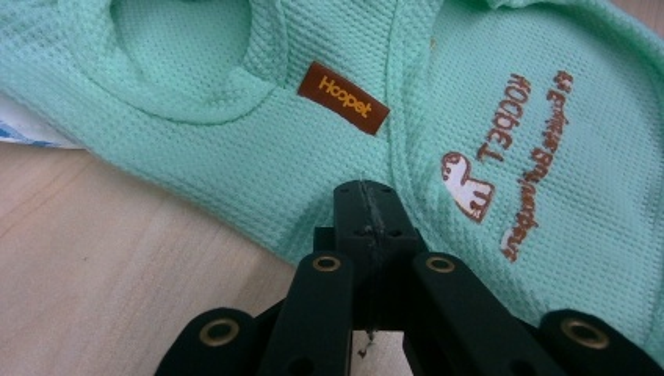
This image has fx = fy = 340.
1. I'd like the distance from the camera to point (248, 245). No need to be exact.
10 centimetres
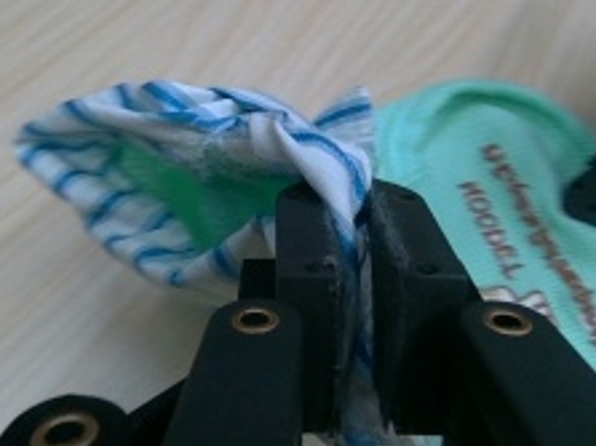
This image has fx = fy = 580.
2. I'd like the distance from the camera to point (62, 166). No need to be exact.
14 centimetres
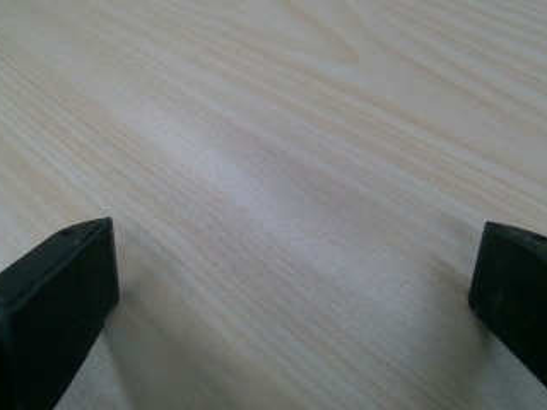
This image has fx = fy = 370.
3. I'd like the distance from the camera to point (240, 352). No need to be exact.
9 centimetres
